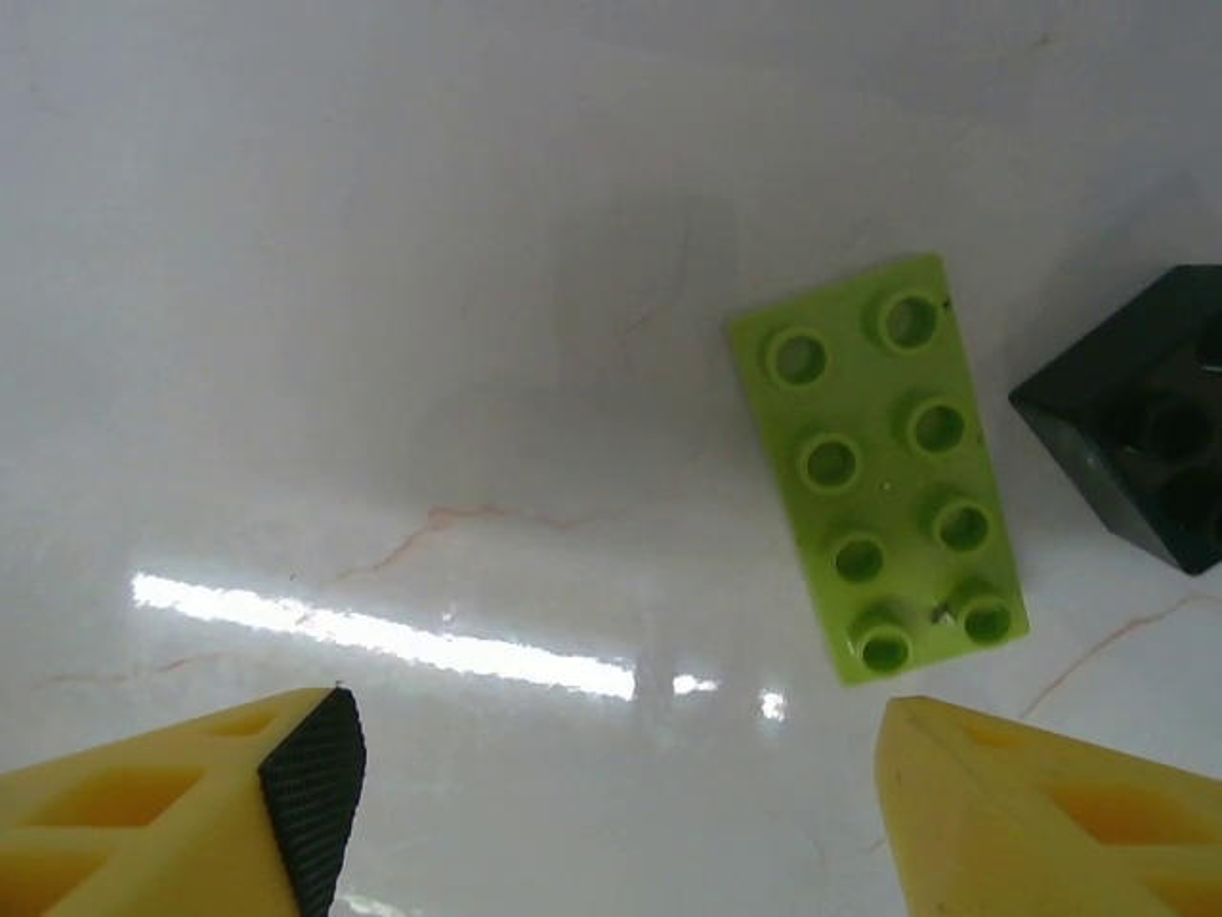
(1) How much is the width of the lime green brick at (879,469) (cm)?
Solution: Approx. 3.1 centimeters
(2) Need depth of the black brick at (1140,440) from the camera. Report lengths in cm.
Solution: Approx. 9.8 centimeters
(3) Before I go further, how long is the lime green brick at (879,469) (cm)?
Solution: Approx. 6.1 centimeters
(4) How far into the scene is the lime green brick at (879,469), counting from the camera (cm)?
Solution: Approx. 11.2 centimeters
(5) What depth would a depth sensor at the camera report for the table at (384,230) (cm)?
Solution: Approx. 11.7 centimeters
